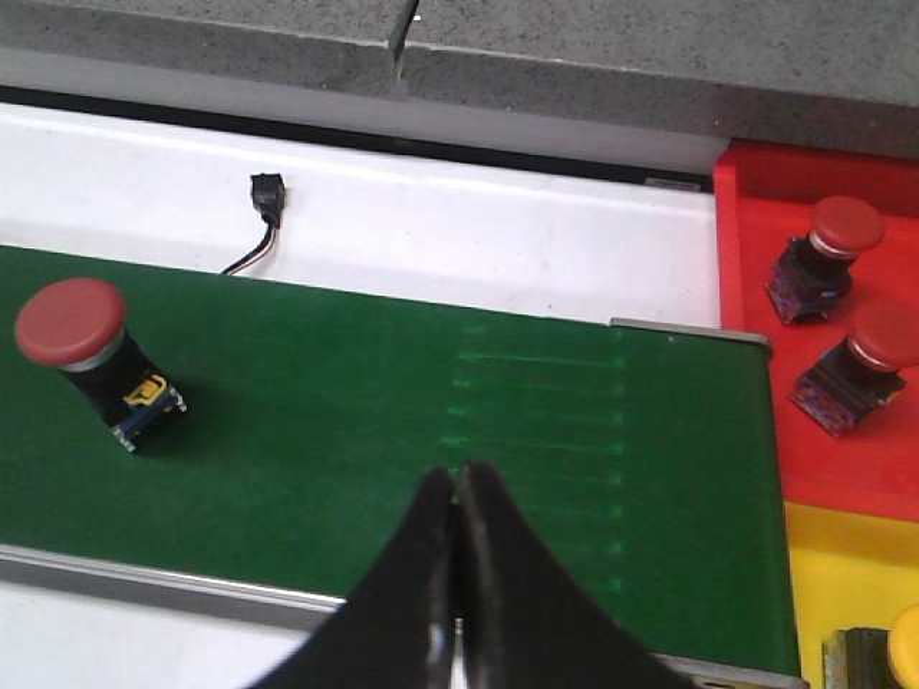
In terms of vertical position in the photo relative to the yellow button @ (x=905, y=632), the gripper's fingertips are further up.
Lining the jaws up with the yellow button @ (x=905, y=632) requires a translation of 0.162 meters to the right and 0.126 meters down.
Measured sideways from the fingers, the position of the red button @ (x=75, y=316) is 0.139 meters to the left.
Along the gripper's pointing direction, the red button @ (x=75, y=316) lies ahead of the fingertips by 0.139 meters.
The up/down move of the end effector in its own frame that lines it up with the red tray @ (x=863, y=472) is 0.131 meters down.
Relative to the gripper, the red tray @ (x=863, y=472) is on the right.
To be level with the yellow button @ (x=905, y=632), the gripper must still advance 0.109 meters.
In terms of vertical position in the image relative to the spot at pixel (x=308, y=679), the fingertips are further up.
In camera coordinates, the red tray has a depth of 0.373 meters.
